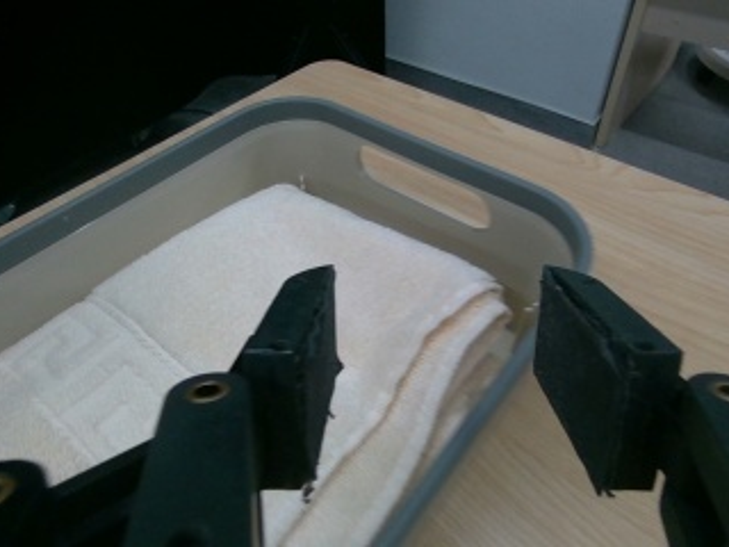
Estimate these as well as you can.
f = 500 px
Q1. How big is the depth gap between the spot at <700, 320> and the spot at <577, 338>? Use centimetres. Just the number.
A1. 17

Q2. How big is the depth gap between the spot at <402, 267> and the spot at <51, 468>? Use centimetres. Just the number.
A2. 4

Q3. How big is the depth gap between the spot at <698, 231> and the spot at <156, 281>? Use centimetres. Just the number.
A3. 7

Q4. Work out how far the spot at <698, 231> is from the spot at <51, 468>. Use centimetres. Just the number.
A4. 35

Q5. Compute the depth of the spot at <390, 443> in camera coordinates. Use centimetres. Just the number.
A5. 17

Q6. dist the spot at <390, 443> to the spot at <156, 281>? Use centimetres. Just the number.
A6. 13

